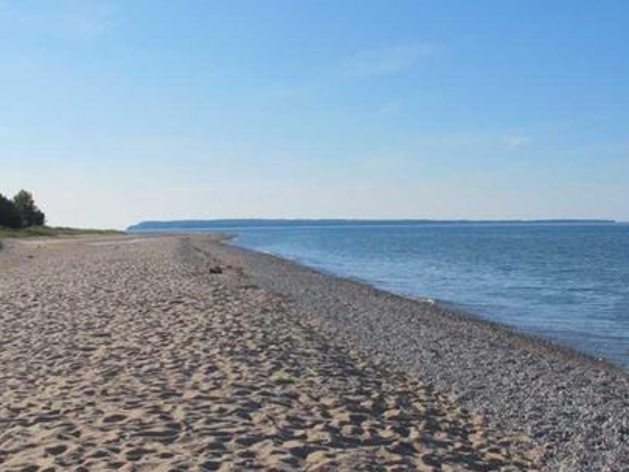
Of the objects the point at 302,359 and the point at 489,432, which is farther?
the point at 302,359

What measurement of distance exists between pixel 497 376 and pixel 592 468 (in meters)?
5.54

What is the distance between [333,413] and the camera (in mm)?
10110

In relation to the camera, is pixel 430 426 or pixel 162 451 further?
pixel 430 426

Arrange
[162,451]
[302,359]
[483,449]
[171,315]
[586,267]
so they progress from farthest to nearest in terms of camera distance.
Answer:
1. [586,267]
2. [171,315]
3. [302,359]
4. [483,449]
5. [162,451]

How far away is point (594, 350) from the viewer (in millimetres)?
20099

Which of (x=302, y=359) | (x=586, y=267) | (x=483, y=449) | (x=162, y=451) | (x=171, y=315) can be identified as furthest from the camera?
(x=586, y=267)

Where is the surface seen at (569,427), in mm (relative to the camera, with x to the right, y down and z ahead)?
(3376, 2557, 11157)

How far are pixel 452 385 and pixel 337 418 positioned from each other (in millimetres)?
4116

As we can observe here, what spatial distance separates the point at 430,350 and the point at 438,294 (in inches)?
738

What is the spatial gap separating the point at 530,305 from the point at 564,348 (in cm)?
1163

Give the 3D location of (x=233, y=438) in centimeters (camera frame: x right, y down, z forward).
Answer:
(-84, 212, 855)

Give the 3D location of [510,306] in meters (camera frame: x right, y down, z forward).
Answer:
(7.14, 2.61, 30.74)

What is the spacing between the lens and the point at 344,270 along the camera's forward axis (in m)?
53.2

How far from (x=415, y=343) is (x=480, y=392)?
490 cm

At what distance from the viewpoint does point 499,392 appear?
13379 mm

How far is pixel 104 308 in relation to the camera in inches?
783

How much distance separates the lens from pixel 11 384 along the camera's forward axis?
10.9 m

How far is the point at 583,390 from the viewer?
46.0ft

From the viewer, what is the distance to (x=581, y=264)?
5828cm

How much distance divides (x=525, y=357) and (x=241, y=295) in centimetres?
955

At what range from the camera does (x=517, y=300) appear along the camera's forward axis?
3305cm
